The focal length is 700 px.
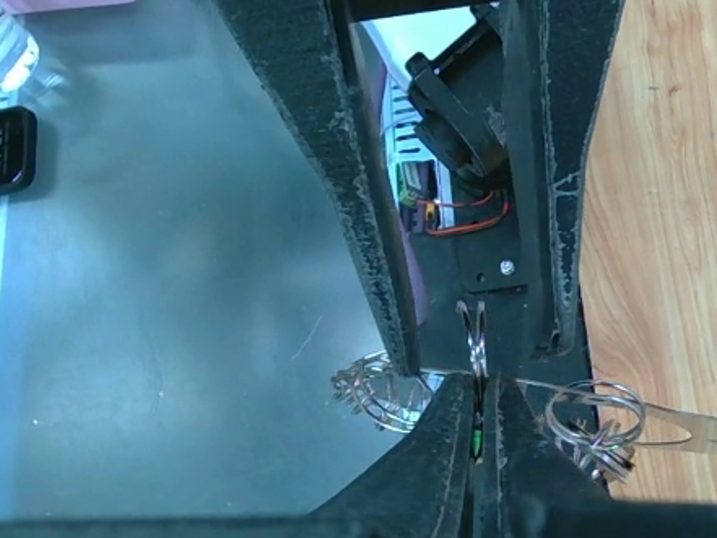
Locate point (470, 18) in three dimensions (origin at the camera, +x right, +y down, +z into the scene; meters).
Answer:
(0.063, -0.139, 0.390)

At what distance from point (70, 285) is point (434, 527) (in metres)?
0.59

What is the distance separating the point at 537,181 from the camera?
11.4 centimetres

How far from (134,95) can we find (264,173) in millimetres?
153

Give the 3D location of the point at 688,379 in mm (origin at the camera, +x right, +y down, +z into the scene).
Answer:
(216, 72, 426)

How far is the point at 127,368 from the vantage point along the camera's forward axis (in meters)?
0.57

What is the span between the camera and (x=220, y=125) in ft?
1.99

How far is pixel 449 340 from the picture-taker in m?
0.48

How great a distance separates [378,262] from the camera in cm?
11.9

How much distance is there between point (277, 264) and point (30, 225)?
0.23 metres

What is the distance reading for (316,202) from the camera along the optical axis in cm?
55.4

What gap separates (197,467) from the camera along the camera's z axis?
1.718 ft

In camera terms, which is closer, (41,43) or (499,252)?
(499,252)

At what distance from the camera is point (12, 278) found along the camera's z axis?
63.0 centimetres

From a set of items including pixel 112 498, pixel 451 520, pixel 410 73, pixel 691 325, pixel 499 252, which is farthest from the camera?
pixel 112 498

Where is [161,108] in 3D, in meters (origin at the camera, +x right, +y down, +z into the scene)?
(-0.161, -0.135, 0.631)

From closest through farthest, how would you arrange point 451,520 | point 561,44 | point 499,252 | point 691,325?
point 451,520 < point 561,44 < point 691,325 < point 499,252

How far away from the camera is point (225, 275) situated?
0.56 meters

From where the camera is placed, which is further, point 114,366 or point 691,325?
point 114,366

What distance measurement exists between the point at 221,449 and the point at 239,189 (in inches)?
7.97

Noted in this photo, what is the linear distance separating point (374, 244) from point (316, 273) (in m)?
0.42

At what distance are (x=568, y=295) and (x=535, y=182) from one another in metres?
0.02

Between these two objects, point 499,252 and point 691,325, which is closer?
point 691,325
